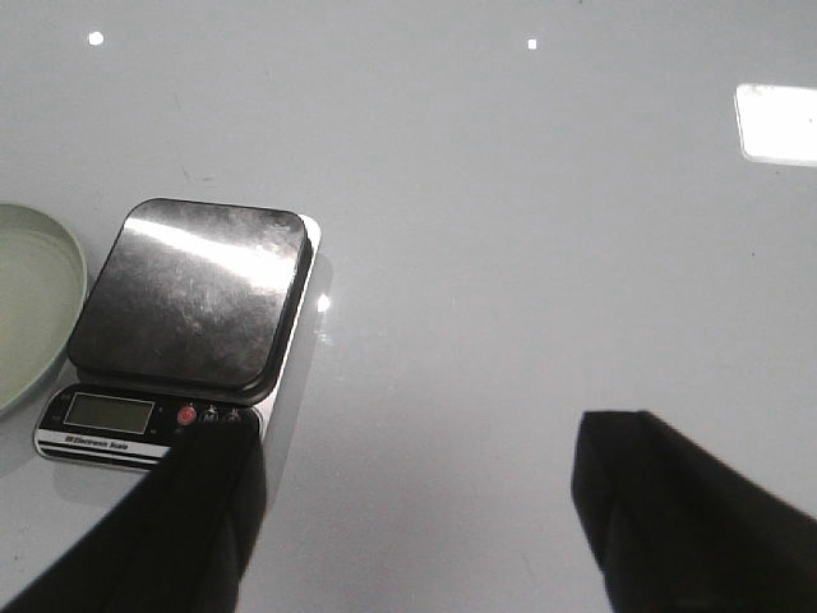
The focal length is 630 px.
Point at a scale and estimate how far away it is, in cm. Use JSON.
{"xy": [180, 341], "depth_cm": 41.2}
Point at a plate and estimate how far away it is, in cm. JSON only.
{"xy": [44, 268], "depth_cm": 48.1}
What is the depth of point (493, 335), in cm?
44.9
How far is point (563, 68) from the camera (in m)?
0.593
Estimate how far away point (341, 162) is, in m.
0.540
